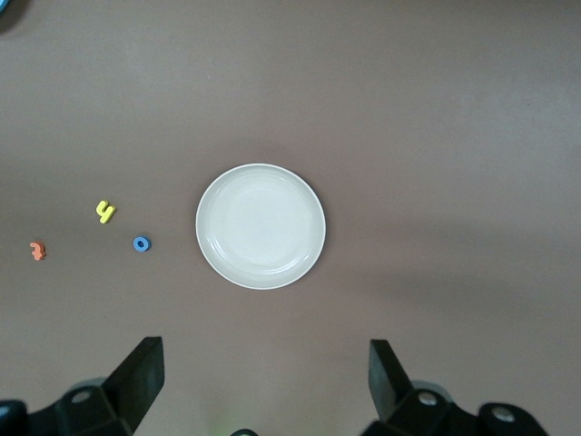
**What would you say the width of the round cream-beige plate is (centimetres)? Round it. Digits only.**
20

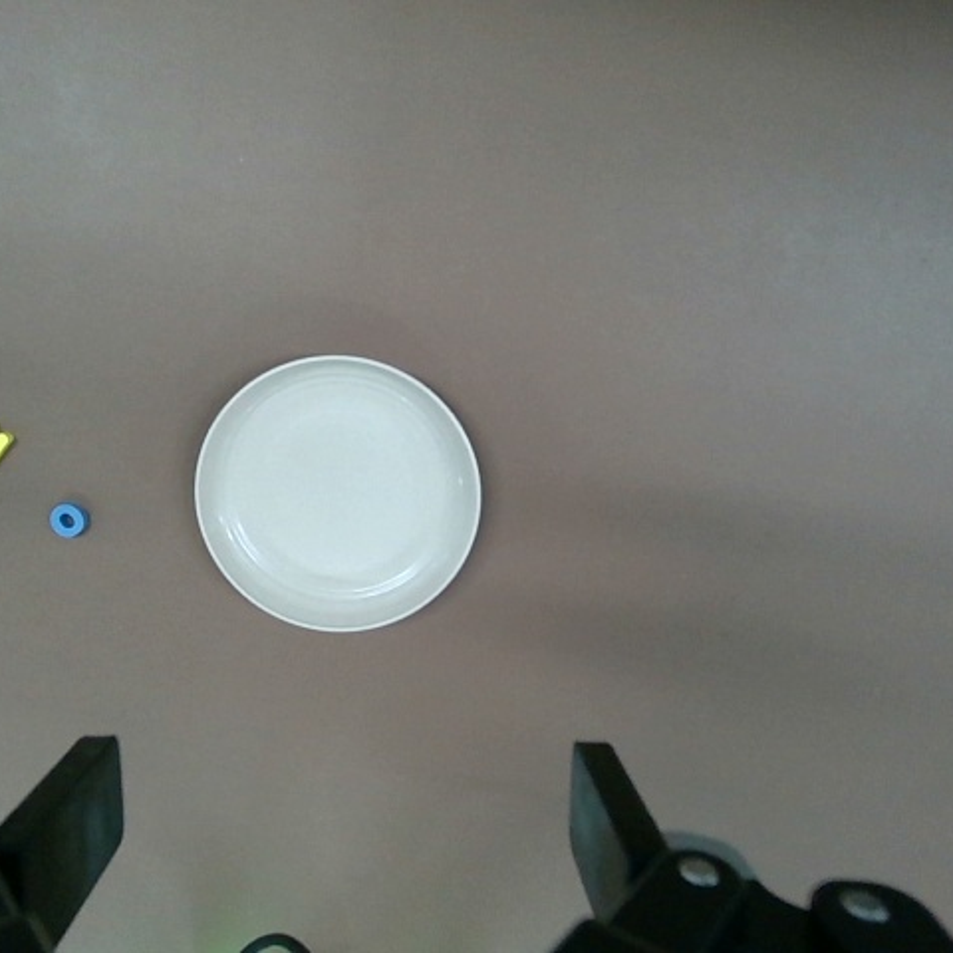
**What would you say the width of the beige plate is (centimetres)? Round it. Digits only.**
20

